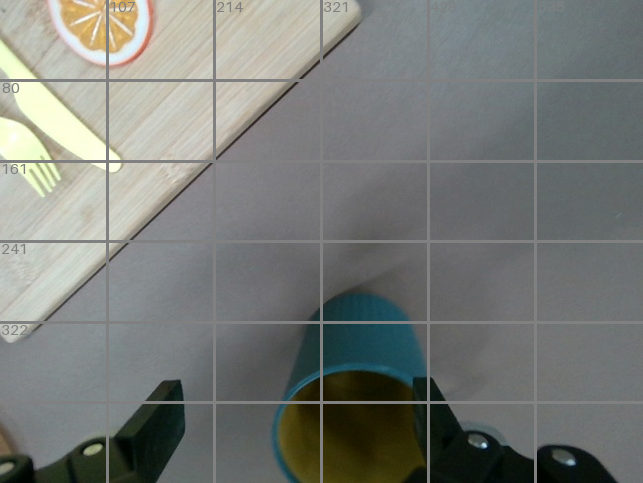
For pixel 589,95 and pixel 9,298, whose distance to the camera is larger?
pixel 9,298
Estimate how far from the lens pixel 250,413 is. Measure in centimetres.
28.7 centimetres
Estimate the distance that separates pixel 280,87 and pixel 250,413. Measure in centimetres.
22.6 centimetres
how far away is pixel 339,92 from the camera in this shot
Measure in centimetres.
23.4 centimetres
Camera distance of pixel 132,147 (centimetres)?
23.1 centimetres
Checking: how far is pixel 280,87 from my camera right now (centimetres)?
22.1 centimetres
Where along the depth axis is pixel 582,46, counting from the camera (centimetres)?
21.6 centimetres
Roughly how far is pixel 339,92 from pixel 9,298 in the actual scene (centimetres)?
25.8 centimetres
